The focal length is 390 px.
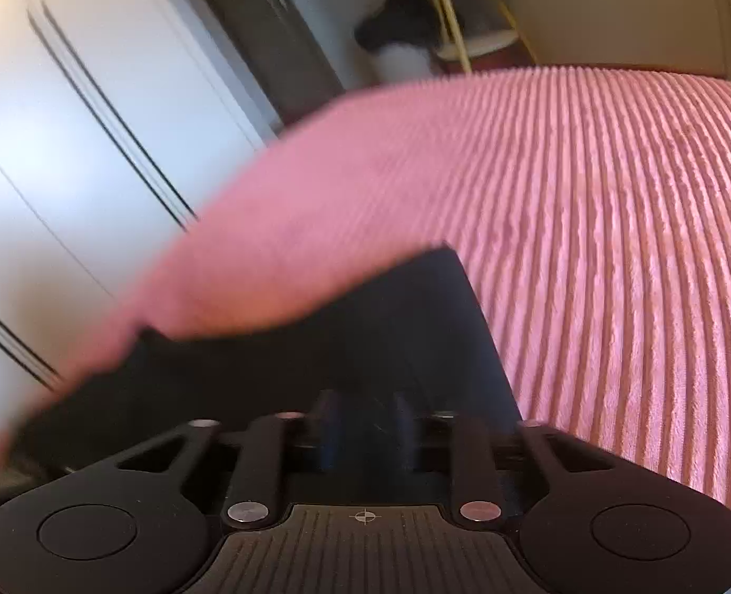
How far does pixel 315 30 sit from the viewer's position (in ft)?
7.197

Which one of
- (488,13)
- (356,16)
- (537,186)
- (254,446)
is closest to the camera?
(254,446)

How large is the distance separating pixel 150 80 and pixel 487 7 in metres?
1.503

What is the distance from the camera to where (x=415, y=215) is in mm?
345

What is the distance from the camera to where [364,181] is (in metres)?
0.437

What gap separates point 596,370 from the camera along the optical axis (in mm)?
179

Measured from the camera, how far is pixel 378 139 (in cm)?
51.3

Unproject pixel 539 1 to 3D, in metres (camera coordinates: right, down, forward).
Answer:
(0.771, -1.334, 1.278)

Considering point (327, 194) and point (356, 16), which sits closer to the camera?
point (327, 194)

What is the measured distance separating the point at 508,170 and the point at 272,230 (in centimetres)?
27.5

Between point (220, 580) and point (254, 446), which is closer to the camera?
point (220, 580)

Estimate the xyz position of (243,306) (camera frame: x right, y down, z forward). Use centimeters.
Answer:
(-11.5, 0.9, 36.2)

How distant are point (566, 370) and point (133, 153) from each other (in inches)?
56.89

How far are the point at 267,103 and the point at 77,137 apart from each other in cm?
226.9

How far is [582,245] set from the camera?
238 millimetres

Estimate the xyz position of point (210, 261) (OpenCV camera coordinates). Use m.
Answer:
(-0.200, -0.047, 0.483)

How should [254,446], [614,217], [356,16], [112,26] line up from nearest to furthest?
[254,446] → [614,217] → [112,26] → [356,16]

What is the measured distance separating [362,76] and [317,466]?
269.3 cm

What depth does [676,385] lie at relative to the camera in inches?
5.87

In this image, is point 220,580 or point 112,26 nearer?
point 220,580

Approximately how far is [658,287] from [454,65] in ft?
5.618

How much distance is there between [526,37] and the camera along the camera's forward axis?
146.1 centimetres

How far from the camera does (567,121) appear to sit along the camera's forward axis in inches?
14.07
